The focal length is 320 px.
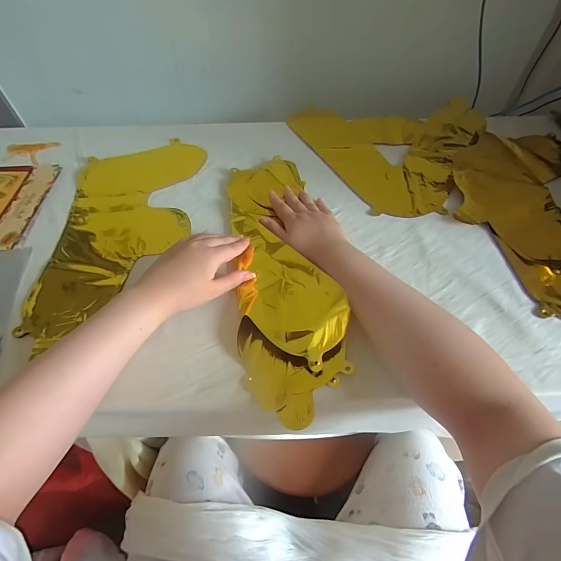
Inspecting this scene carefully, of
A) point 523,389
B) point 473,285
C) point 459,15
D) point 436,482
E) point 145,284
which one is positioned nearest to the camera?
point 523,389

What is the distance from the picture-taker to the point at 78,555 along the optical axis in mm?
538

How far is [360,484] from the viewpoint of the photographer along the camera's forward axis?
539mm

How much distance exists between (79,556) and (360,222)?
2.342ft

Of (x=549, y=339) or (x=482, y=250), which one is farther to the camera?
(x=482, y=250)

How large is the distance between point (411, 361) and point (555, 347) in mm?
205

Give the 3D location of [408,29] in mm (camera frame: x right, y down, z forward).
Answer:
(282, -553, 715)

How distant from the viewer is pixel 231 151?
61.8cm

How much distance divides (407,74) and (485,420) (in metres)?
0.778

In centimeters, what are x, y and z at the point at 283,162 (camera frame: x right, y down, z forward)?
(0.5, -20.9, 57.7)

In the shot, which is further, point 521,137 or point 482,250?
point 521,137

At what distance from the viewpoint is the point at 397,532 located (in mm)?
444

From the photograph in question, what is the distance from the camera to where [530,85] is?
707 millimetres

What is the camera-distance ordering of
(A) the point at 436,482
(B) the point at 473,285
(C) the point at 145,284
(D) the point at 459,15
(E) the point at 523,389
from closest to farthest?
(E) the point at 523,389 → (C) the point at 145,284 → (B) the point at 473,285 → (A) the point at 436,482 → (D) the point at 459,15

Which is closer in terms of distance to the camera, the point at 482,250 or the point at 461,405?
the point at 461,405

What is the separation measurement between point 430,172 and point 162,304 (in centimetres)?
48.9

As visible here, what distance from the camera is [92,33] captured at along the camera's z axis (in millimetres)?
728

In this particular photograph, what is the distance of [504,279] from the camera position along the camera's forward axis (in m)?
0.440

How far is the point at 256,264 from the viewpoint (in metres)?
0.456

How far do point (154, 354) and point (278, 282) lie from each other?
0.173 m

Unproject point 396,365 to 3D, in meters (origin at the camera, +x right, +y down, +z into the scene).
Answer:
(0.120, 0.089, 0.337)

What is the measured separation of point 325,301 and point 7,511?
1.133 ft

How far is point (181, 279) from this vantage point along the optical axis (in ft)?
1.249
